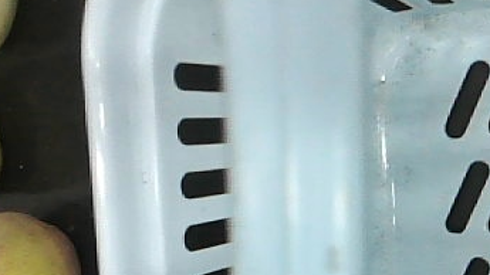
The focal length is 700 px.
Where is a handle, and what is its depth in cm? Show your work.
Location: (287, 135)
Edge pixels: (234, 263), (363, 260)
Apparent size = √((363 - 234)² + (263 - 260)²) = 129 px
Actual size ≈ 1.3 cm
Distance from the camera = focal length · actual size / apparent size = 700 · 1.3 / 129 = 7.1 cm
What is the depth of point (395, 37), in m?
0.29
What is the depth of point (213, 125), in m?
0.23
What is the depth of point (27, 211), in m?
0.45
